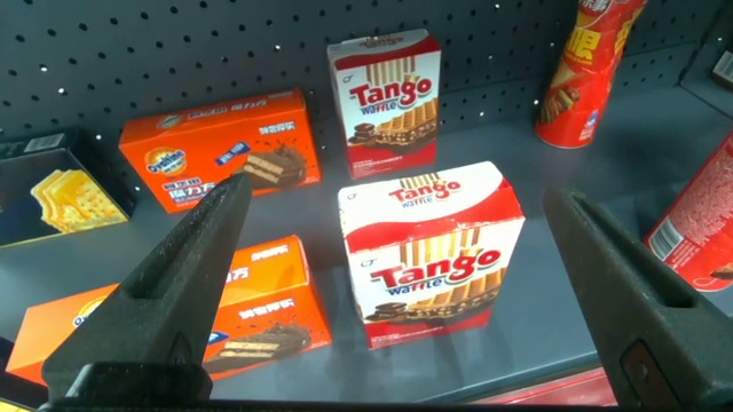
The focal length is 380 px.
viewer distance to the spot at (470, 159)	43.7 centimeters
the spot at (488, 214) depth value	20.5 centimeters
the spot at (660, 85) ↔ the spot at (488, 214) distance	48.1 centimeters
